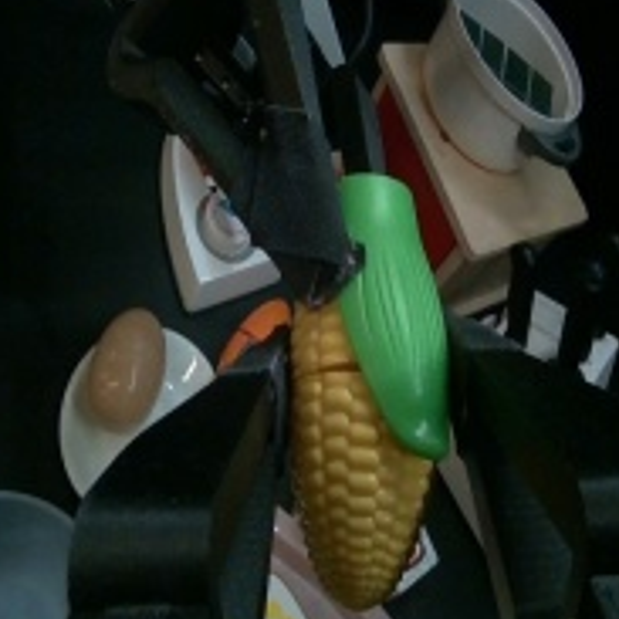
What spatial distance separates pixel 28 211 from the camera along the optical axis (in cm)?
34.4

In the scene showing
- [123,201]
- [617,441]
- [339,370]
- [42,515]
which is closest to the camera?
[617,441]

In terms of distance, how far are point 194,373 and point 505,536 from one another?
10.19 inches

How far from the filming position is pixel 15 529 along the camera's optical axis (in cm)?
26.2

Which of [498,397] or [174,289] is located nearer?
[498,397]

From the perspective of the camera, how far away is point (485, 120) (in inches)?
11.74

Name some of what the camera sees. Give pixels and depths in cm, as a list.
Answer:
- corn (363,421): 11.4 cm

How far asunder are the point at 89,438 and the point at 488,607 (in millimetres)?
263

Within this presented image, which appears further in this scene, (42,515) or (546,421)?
(42,515)

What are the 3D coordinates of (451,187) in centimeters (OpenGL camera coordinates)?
(8.3, 5.3, -30.5)

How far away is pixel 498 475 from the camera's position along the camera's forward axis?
0.114 meters

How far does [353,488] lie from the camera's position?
0.373 ft

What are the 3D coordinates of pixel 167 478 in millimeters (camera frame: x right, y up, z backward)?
(-21, -19, -80)

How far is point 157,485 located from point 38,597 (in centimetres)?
23.3

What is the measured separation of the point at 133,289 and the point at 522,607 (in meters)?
0.300

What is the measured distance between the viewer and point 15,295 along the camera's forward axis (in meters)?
0.321

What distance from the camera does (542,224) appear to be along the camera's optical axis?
330 millimetres

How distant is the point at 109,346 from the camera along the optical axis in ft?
0.982
